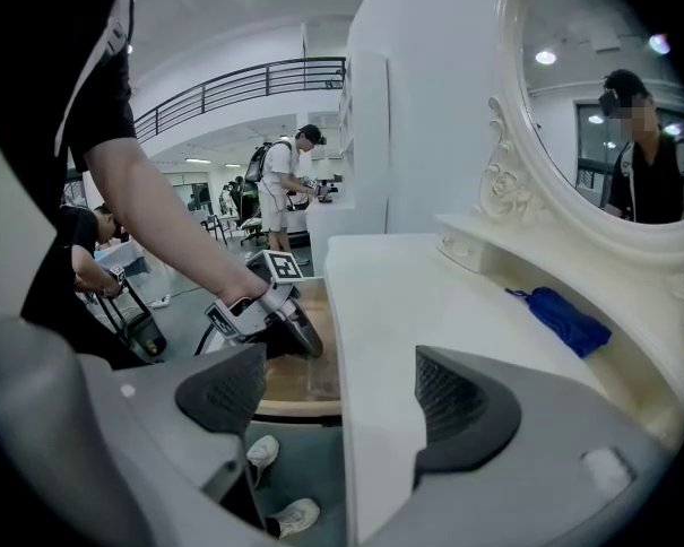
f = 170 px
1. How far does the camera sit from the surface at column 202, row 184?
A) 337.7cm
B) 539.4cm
A
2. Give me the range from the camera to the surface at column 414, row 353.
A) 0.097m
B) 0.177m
B
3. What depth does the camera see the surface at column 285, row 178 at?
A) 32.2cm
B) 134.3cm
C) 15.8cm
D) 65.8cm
B
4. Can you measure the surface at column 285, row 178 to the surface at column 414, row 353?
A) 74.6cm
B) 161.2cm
B
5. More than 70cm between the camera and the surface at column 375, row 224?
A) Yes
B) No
A
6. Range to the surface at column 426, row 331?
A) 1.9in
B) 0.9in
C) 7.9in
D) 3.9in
C
